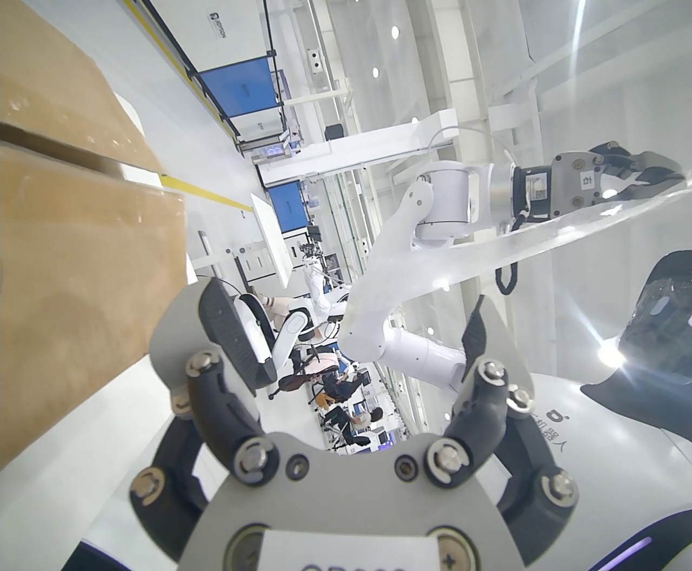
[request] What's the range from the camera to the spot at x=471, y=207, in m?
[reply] It's 0.325 m away.
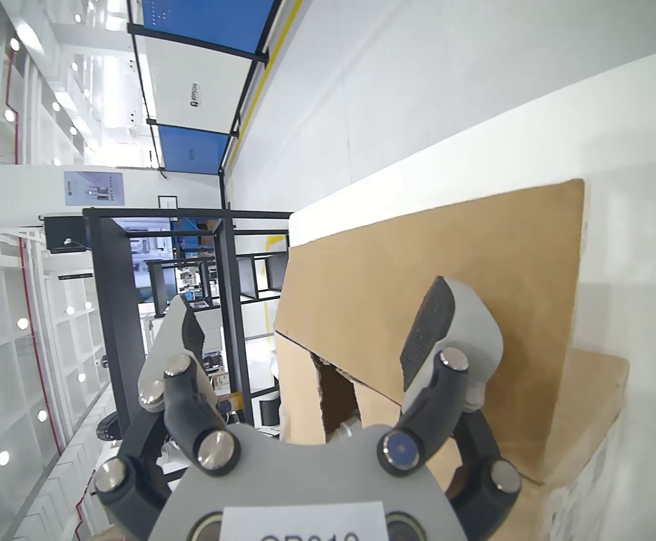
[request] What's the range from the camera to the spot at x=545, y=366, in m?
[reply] It's 0.092 m away.
